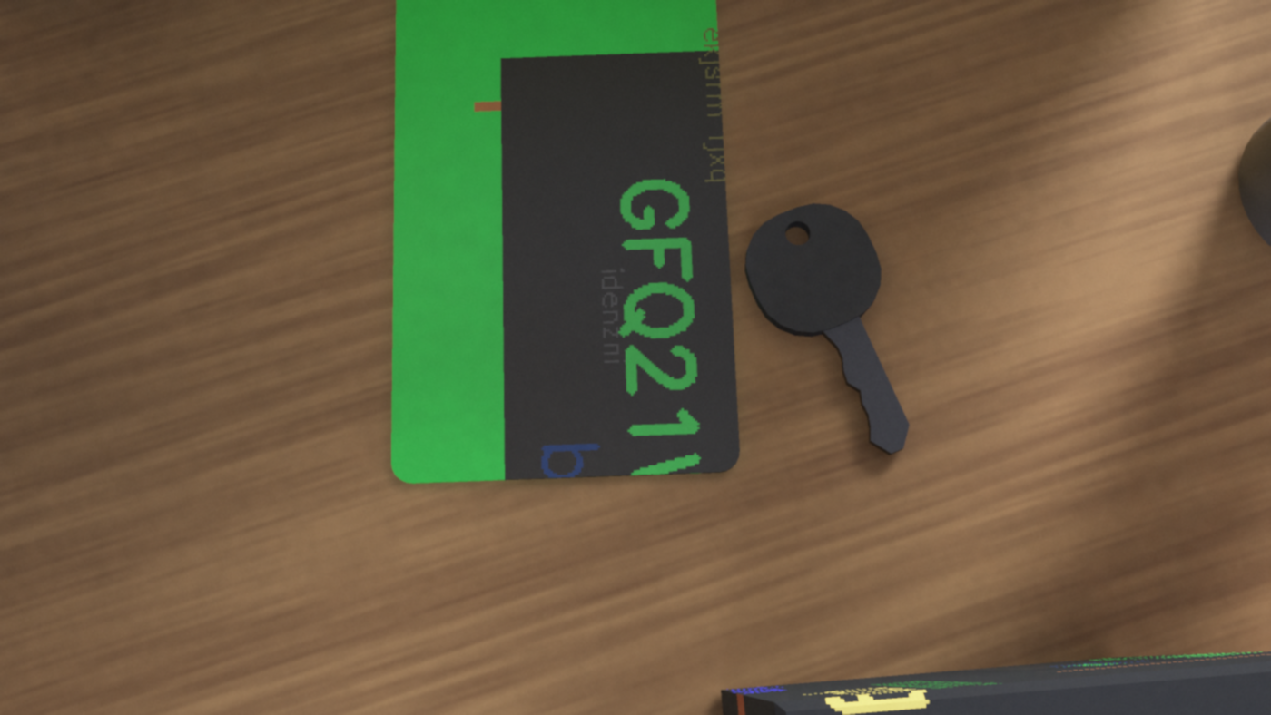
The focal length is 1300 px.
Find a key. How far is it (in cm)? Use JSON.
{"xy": [828, 301], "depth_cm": 20.5}
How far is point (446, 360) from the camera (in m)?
0.21
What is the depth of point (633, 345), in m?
0.21
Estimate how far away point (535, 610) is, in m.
0.20
